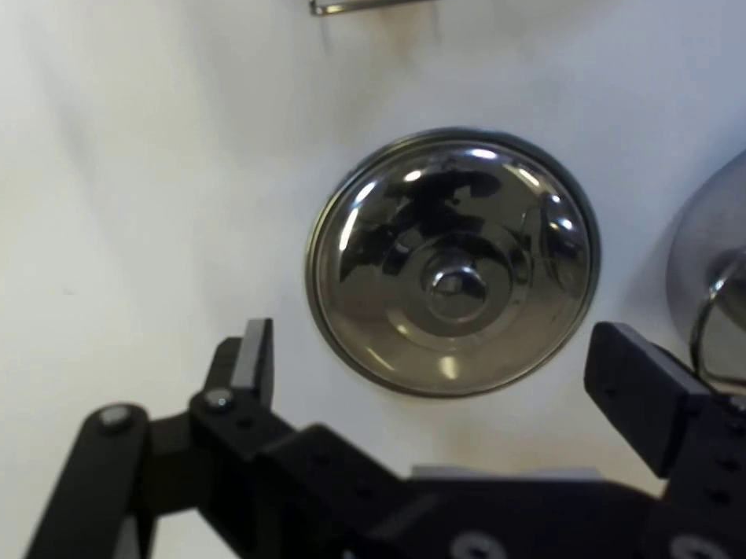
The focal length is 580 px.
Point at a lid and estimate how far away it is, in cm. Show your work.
Pixel: (453, 266)
Edge pixels: (307, 262), (598, 262)
Apparent size = 598 - 307 = 291 px
Actual size ~ 9.3 cm
Depth = focal length * actual size / apparent size = 580 * 9.3 / 291 = 18.5 cm
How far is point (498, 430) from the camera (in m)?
0.215
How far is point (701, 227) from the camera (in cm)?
17.3
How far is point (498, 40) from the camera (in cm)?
16.7
